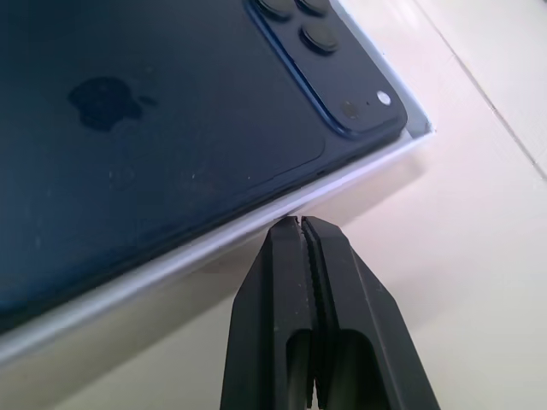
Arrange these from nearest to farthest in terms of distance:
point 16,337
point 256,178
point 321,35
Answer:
point 16,337
point 256,178
point 321,35

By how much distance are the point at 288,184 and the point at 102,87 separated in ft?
0.18

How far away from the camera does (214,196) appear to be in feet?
0.27

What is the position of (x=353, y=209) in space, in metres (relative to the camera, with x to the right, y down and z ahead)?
(0.033, 0.002, 0.133)

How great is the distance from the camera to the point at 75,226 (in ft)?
0.23

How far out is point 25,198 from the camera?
0.07 metres

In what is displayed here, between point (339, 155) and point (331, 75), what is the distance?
3.4 cm

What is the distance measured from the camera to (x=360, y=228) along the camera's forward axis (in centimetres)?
13.0

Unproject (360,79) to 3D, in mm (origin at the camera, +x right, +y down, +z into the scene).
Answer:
(34, -47, 124)

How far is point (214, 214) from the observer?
8.1 centimetres

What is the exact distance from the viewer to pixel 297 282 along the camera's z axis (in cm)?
6.6

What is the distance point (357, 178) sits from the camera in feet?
0.36

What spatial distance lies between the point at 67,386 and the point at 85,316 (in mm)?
25

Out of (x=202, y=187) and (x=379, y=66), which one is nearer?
(x=202, y=187)

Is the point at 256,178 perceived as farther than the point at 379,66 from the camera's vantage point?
No

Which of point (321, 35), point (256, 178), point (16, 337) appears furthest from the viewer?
point (321, 35)

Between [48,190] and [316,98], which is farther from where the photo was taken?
[316,98]

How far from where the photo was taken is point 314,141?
0.10 metres

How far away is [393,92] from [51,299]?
0.414ft

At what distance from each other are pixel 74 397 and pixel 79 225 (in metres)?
0.04

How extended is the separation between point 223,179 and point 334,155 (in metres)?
0.04

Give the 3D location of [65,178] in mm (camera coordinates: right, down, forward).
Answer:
(-45, -6, 74)

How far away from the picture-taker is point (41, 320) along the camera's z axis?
0.07 meters
